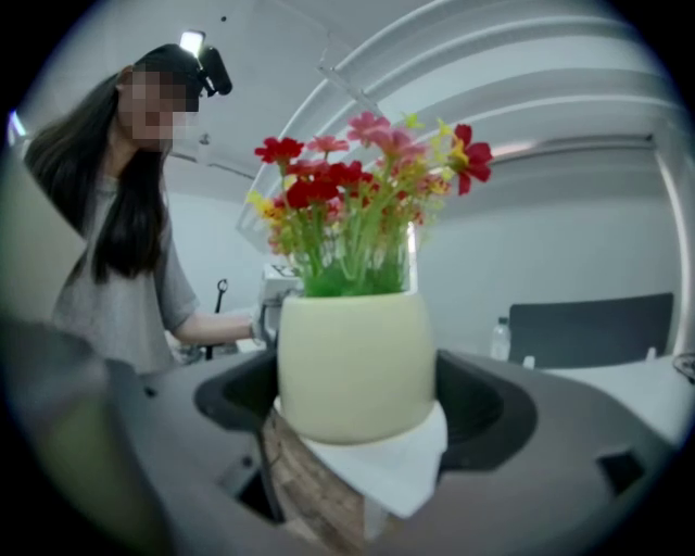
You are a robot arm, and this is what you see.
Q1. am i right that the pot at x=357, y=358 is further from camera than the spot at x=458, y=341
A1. no

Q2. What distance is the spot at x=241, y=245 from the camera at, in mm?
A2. Looking through the camera, the spot at x=241, y=245 is about 2698mm away.

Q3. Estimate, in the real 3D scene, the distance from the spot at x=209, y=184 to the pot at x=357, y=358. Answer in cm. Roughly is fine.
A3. The real-world distance between the spot at x=209, y=184 and the pot at x=357, y=358 is approximately 393cm.

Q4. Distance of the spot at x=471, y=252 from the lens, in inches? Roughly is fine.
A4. Along the camera's viewing axis, the spot at x=471, y=252 is 30in out.

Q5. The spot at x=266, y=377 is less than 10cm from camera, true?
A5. yes

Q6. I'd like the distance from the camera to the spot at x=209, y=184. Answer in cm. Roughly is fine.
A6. In camera coordinates, the spot at x=209, y=184 has a depth of 231cm.

